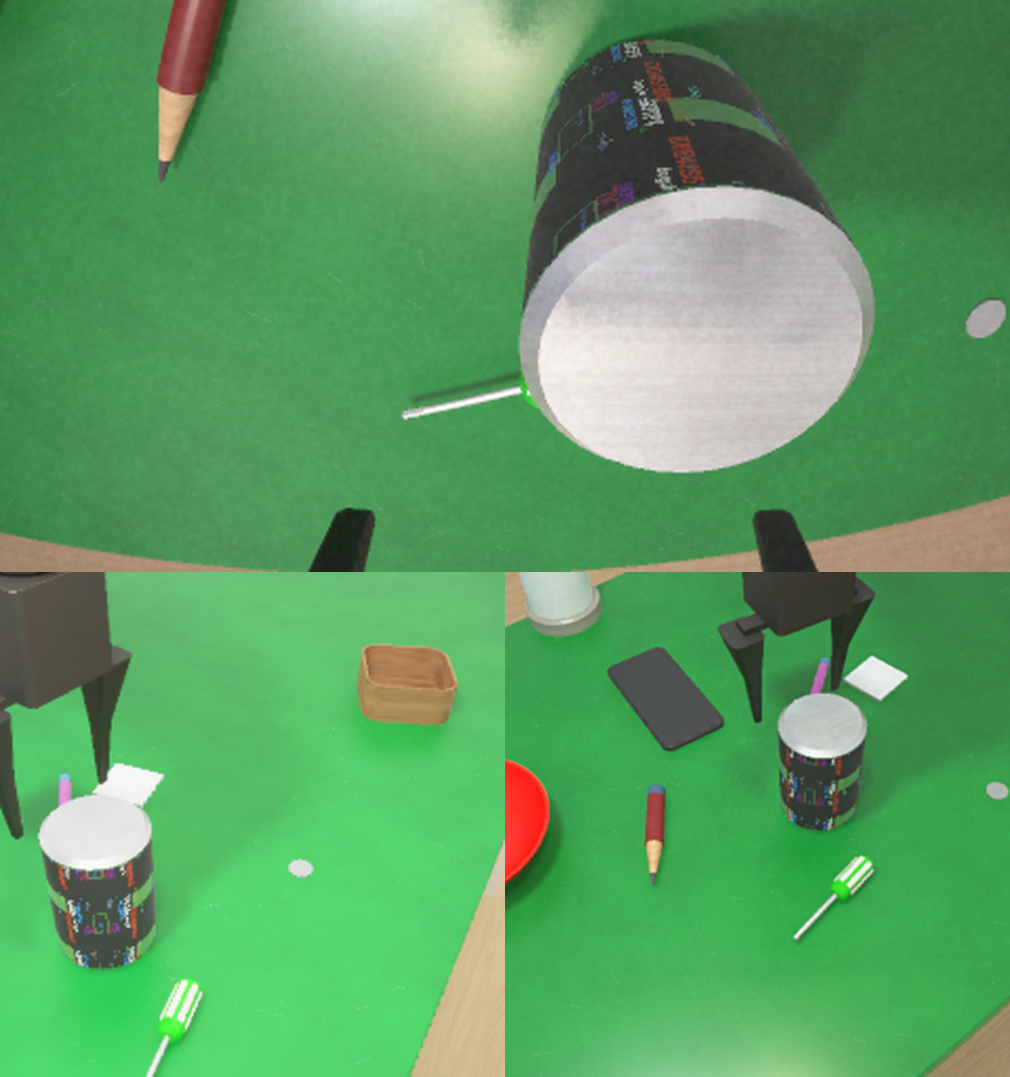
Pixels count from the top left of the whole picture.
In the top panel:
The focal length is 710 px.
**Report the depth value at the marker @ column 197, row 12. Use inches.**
Estimated at 7.7 in.

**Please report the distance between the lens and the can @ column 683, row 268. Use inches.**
Somewhere near 4.9 in.

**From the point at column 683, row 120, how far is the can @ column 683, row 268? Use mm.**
39 mm

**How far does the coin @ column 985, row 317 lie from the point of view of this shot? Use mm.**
253 mm or so.

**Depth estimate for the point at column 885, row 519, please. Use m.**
Roughly 0.334 m.

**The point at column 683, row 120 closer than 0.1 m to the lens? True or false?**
false

